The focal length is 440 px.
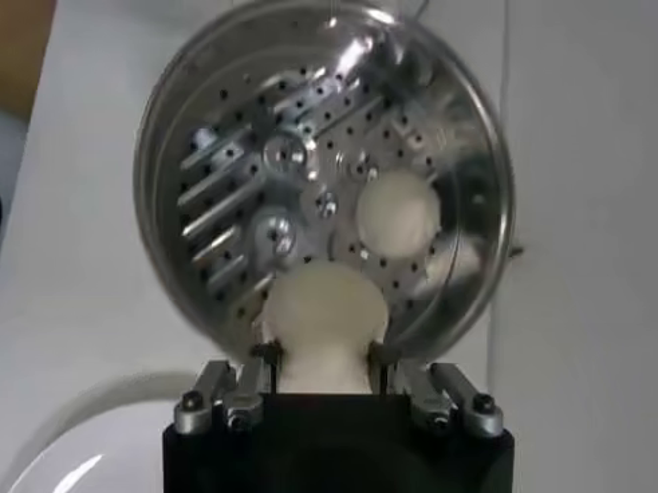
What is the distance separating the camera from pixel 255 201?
0.38 m

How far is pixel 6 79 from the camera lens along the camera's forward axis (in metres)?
1.14

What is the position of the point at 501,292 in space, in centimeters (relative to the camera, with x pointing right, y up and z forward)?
(23.2, -6.2, 60.4)

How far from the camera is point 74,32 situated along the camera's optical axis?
1.634ft

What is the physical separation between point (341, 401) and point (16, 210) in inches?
18.27

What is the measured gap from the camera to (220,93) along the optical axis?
1.230 feet

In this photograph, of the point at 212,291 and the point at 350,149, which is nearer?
the point at 212,291

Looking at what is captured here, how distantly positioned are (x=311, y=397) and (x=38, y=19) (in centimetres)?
148.7

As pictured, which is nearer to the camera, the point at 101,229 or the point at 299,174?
the point at 299,174

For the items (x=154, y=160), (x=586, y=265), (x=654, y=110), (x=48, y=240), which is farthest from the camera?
(x=654, y=110)

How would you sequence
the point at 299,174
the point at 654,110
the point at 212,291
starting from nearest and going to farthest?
the point at 212,291 → the point at 299,174 → the point at 654,110

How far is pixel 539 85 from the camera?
2.179 ft

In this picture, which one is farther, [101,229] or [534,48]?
[534,48]

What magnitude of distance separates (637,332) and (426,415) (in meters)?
0.66

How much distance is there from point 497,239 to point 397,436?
10.28 inches

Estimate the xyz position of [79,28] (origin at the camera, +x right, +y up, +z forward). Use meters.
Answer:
(-0.296, 0.259, 0.501)

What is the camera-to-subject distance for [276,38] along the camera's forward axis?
370 millimetres

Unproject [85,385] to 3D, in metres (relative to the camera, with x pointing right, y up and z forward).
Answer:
(-0.261, -0.148, 0.451)

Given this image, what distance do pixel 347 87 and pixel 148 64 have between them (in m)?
0.27

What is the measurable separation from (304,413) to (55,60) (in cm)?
53.2

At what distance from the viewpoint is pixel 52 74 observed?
0.48 metres

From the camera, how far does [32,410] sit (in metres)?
0.43

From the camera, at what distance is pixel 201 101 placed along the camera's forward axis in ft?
1.21
